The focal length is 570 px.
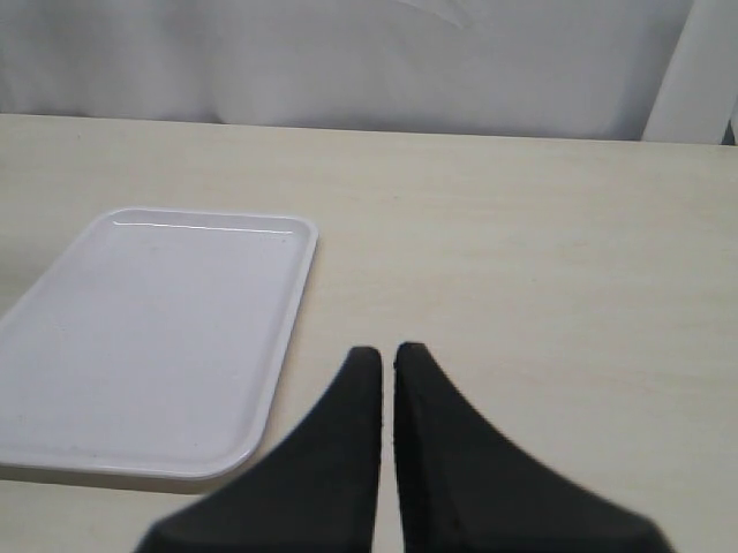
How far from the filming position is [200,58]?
68.3 centimetres

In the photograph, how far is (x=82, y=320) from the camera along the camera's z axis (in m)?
0.410

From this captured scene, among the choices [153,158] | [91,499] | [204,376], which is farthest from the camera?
[153,158]

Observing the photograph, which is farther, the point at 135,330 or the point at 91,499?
the point at 135,330

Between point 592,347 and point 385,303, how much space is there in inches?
5.94

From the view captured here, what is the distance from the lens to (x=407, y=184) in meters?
0.596

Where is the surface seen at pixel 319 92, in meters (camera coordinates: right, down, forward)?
(-0.059, -0.199, 0.703)

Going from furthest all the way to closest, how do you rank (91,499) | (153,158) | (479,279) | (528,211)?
(153,158)
(528,211)
(479,279)
(91,499)

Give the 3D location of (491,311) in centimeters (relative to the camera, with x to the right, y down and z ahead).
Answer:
(9.4, 4.4, 43.2)

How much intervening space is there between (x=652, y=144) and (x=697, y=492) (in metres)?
0.483

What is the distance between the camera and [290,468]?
70 millimetres

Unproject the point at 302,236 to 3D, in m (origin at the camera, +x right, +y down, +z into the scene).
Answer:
(-0.057, -0.015, 0.501)

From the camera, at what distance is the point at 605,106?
2.220 feet

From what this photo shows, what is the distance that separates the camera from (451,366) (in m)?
0.385

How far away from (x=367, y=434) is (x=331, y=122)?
0.675 m

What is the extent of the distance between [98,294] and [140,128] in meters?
0.330

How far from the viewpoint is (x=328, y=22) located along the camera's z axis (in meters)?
0.655

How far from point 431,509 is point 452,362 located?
33.3cm

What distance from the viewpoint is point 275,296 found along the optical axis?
43.8cm

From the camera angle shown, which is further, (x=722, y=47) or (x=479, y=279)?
(x=722, y=47)

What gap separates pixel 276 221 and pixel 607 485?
33.1cm

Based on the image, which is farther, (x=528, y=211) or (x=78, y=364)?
(x=528, y=211)

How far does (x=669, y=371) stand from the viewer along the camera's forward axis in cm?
38.7
